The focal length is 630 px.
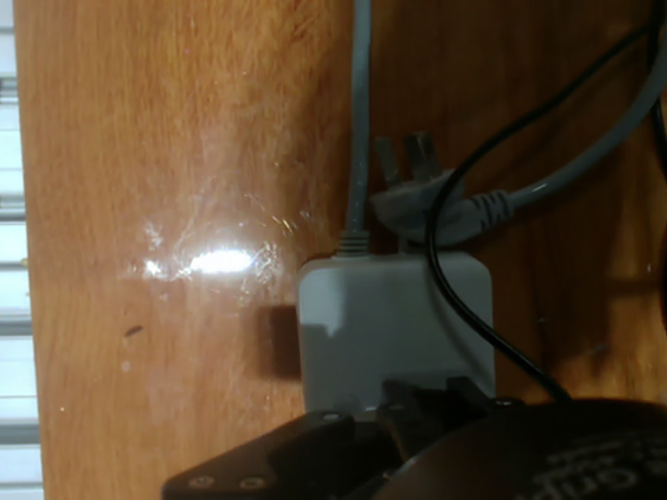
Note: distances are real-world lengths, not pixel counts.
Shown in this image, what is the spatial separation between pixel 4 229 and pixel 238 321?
0.098 metres

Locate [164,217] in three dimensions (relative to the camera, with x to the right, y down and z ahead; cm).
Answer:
(-6.6, -1.3, 24.6)

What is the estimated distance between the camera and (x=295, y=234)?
0.250 m

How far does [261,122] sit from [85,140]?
6.8 cm

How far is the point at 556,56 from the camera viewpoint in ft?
0.823

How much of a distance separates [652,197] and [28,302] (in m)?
0.254

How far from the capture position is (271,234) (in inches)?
9.82

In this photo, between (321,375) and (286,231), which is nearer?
(321,375)

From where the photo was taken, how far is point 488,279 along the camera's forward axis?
0.745 feet

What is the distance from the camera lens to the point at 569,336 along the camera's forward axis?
26.2 cm

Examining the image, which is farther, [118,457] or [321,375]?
[118,457]

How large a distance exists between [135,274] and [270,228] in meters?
0.056

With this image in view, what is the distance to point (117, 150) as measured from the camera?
0.796 feet

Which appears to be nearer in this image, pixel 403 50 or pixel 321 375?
pixel 321 375

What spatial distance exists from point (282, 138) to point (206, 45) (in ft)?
0.149

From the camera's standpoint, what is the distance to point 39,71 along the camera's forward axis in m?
0.238

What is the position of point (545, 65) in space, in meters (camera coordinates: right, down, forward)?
(0.083, -0.073, 0.251)

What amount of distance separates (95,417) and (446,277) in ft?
0.493

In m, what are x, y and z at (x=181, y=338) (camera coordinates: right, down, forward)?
(-0.061, 0.035, 0.251)

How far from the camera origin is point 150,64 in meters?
0.240

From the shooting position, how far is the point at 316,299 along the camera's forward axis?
0.731 ft
